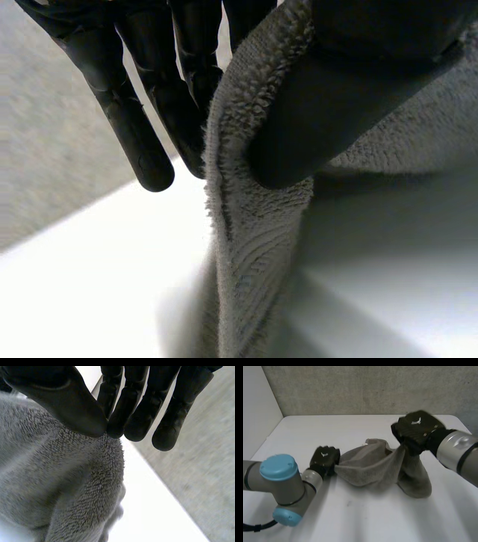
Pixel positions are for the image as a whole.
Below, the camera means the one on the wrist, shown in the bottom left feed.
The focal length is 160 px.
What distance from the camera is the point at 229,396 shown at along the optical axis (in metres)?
0.571

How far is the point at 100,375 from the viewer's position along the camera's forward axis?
0.929 meters

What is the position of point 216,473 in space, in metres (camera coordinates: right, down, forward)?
(0.382, 0.073, 0.604)

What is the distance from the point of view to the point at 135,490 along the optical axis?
1.891 feet

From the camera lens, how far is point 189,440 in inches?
25.96

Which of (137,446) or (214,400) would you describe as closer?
(214,400)

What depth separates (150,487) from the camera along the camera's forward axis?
0.648 m

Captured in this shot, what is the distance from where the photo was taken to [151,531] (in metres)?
0.511

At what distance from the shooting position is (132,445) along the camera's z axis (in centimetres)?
81.3

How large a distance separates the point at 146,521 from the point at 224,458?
1.233 feet

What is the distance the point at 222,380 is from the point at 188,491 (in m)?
0.456

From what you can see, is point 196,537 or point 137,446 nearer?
point 196,537

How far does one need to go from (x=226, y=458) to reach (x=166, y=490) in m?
0.267

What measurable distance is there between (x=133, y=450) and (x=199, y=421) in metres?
0.318

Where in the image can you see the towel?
[61,484]

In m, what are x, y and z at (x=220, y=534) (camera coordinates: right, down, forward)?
(0.393, 0.307, 0.601)
